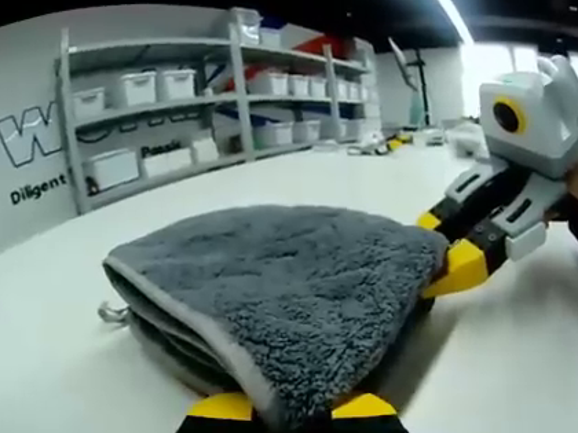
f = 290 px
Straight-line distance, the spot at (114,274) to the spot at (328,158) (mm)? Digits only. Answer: 1004
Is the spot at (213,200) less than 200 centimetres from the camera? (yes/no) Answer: yes
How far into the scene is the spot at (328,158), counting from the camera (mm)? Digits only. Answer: 1097
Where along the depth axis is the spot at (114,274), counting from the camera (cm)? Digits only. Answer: 16.2
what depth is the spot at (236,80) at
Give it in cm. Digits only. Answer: 249.3
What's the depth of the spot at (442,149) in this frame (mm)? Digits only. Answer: 1331
